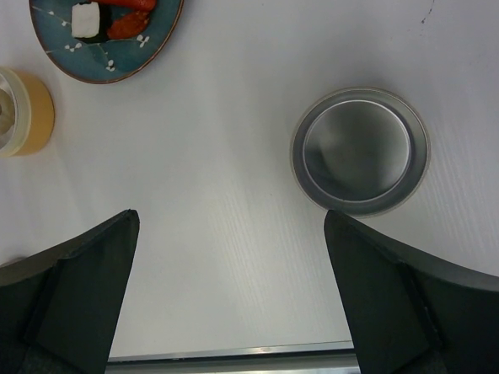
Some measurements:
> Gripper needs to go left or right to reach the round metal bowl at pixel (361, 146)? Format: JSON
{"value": "right"}
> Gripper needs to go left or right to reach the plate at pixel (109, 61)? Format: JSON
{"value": "left"}
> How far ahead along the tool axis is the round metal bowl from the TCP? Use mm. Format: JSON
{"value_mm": 146}
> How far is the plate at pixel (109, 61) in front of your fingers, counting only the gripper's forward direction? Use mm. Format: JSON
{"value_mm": 270}
